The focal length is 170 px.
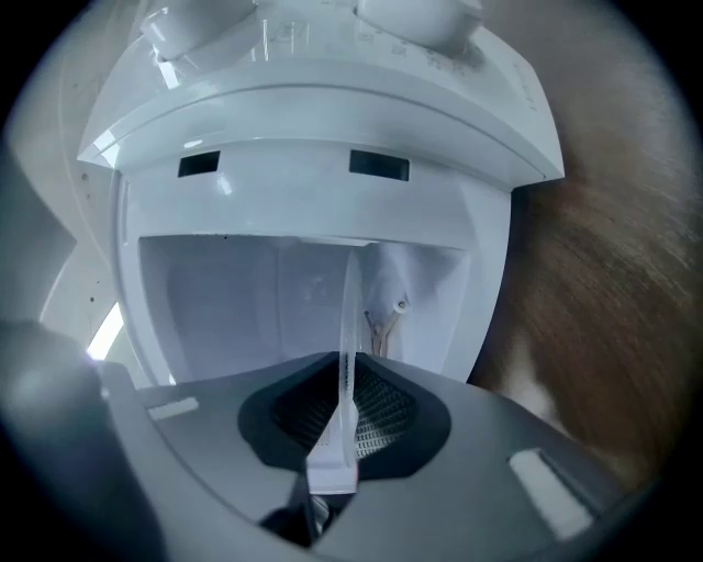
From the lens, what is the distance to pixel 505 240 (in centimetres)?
7.6

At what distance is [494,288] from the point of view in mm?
80

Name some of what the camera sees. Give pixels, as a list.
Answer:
- clear glass turntable plate (350, 314)

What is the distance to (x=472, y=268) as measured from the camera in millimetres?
76

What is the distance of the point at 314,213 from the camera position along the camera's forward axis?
64 mm

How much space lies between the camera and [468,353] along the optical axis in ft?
0.289

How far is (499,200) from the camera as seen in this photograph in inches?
2.78

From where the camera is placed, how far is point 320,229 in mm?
65

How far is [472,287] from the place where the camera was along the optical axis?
0.258 ft
